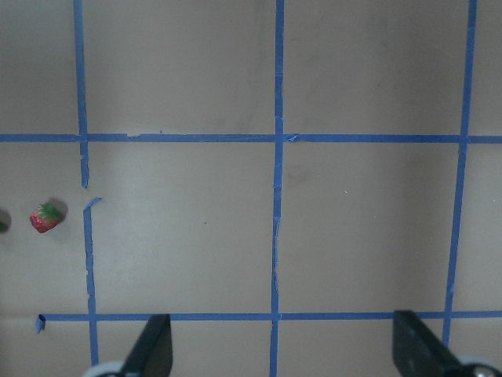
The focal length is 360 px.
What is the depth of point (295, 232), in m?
0.478
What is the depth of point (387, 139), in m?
0.462
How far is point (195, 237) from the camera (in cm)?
47.7
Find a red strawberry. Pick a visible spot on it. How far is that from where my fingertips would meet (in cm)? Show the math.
Where the fingertips would meet: pixel (279, 320), depth ≈ 16.0 cm
Red strawberry: pixel (45, 216), depth ≈ 44.1 cm
Forward = object depth - fingertip depth = 44.1 - 16.0 = 28.1 cm
Right of the fingertips ≈ -26.3 cm
Down from the fingertips ≈ -2.5 cm
Distance = sqrt(forward^2 + right^2 + down^2) = sqrt(28.1^2 + (-26.3)^2 + (-2.5)^2) = 38.6 cm
